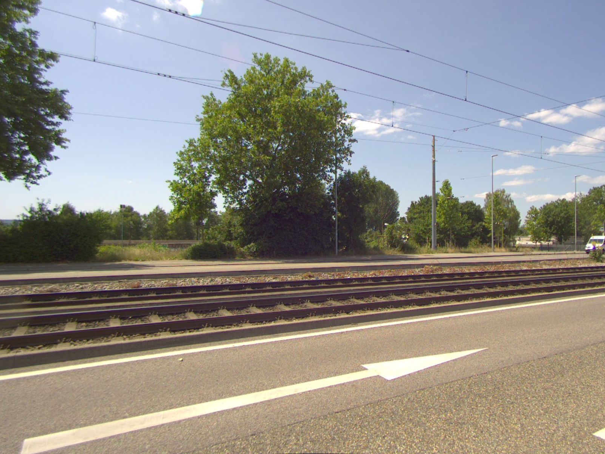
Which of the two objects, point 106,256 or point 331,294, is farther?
point 106,256

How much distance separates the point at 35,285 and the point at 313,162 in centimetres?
2001

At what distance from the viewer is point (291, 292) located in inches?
373

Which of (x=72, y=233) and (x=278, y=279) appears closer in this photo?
(x=278, y=279)

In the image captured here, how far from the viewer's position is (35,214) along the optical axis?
2183 centimetres

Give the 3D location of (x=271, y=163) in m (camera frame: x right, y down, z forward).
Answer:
(-2.14, -4.27, 26.10)

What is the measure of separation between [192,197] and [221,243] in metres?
3.68

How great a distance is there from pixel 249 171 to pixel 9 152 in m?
14.2

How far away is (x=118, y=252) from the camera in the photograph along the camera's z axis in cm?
2315

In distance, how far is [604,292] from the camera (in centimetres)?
933

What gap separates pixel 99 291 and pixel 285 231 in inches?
770

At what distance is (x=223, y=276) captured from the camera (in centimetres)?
1229

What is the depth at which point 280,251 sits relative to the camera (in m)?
28.4

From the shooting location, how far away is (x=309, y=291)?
9.66 m

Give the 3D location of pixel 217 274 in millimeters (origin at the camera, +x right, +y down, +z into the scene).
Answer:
(-2772, 1486, 12407)

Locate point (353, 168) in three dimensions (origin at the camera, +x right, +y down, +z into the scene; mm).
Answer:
(4674, -5072, 33623)

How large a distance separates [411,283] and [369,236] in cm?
2944

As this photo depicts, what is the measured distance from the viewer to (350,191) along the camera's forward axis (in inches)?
1282

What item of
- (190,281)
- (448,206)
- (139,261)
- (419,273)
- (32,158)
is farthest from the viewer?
(448,206)

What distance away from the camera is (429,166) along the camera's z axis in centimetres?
4030

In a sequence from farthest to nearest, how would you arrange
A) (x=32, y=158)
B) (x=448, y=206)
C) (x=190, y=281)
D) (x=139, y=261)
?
(x=448, y=206) > (x=32, y=158) > (x=139, y=261) > (x=190, y=281)

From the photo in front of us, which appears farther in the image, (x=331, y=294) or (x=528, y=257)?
(x=528, y=257)

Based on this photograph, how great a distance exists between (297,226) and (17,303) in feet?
72.0
